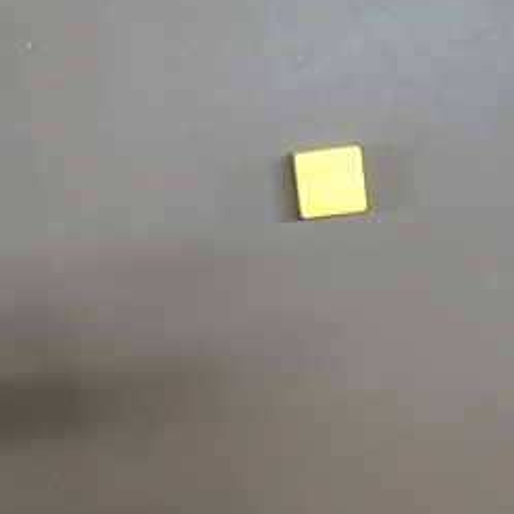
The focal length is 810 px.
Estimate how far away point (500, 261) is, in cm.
66.8
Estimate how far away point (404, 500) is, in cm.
70.4
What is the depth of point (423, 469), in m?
0.699
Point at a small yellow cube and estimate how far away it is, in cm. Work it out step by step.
Position in the image: (331, 173)
Edge pixels: (326, 148), (335, 216)
Apparent size = sqrt((335 - 326)**2 + (216 - 148)**2) = 69 px
Actual size ~ 5.4 cm
Distance = focal length * actual size / apparent size = 810 * 5.4 / 69 = 63.4 cm
